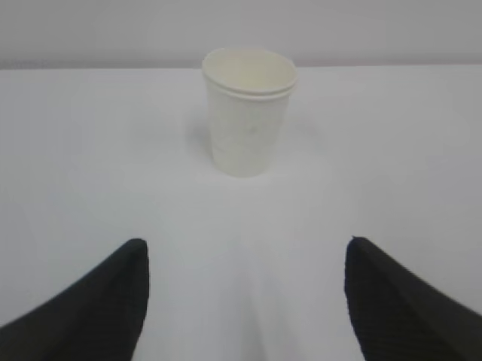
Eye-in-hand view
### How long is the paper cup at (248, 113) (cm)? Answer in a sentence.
End to end, the paper cup at (248, 113) spans about 10.7cm.

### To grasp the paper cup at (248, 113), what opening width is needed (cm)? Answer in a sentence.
Width-wise, the paper cup at (248, 113) comes in at 6.3cm.

